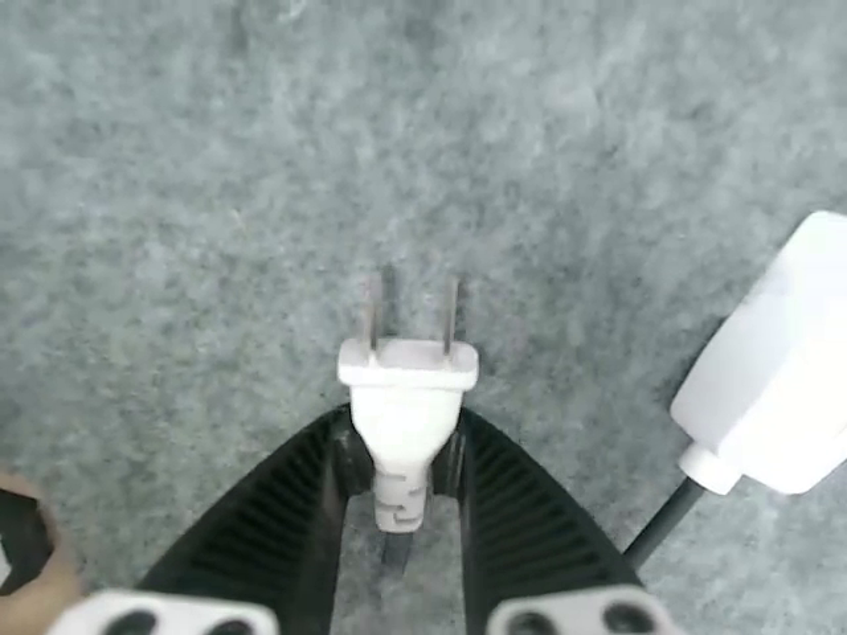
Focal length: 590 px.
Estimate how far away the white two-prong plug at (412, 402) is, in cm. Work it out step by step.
Actual size ≈ 2.2 cm
Opposite edges: (352, 419), (470, 388)
Size in pixels = √((470 − 352)² + (419 − 388)²) = 122 px
Depth = focal length × actual size ÷ size in pixels = 590 × 2.2 ÷ 122 = 10.6 cm
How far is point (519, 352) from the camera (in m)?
0.117
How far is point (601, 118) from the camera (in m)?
0.102
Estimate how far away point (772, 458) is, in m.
0.115
